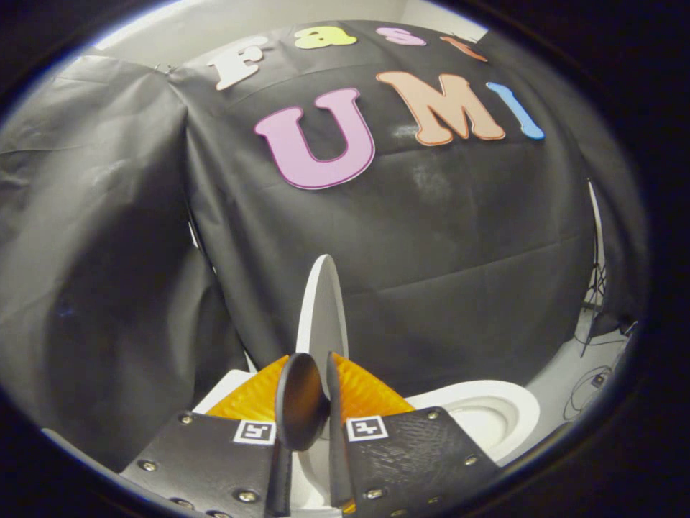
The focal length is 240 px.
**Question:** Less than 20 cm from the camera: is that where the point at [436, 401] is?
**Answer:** no

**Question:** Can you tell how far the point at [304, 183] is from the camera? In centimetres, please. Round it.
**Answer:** 65 cm

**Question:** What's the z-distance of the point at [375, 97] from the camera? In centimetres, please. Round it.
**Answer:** 54 cm

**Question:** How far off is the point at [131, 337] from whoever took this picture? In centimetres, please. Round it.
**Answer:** 28 cm

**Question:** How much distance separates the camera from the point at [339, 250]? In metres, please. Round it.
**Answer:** 0.66 m

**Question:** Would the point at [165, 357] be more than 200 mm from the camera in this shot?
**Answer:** yes

